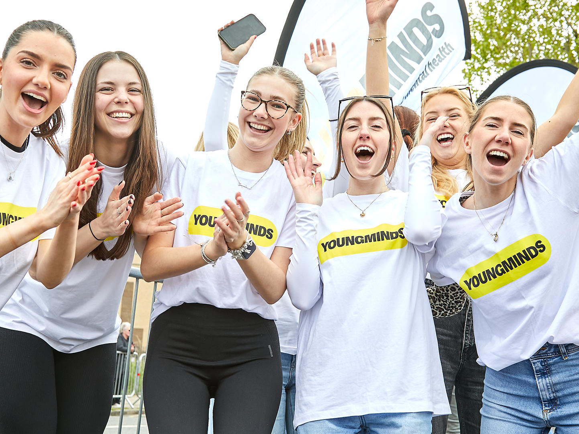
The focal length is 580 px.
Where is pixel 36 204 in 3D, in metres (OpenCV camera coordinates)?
(-1.12, -0.05, 2.53)

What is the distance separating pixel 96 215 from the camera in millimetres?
2831

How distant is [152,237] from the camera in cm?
276

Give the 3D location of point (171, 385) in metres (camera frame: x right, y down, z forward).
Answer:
(-0.50, 0.71, 2.44)

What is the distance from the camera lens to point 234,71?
3.36 metres

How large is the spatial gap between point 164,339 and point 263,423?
565mm

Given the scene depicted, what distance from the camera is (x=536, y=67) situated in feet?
23.2

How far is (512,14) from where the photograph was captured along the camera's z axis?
1378 cm

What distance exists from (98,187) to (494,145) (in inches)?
73.9

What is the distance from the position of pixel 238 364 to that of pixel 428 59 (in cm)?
493

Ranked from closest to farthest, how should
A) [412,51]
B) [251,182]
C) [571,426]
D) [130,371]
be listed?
1. [571,426]
2. [251,182]
3. [412,51]
4. [130,371]

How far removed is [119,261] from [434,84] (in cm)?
487

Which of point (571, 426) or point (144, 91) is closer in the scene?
point (571, 426)

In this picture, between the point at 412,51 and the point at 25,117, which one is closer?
the point at 25,117

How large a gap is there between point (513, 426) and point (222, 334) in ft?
4.27

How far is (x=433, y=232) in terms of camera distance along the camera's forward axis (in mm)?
2584

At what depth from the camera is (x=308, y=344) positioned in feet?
8.77

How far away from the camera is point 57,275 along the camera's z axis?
2.50 metres

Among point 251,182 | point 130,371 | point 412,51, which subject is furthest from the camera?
point 130,371

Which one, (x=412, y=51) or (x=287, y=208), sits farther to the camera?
(x=412, y=51)

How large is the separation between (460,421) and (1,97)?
113 inches

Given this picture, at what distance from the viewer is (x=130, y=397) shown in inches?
496

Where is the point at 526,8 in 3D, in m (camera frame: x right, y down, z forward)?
(5.44, -4.80, 13.67)
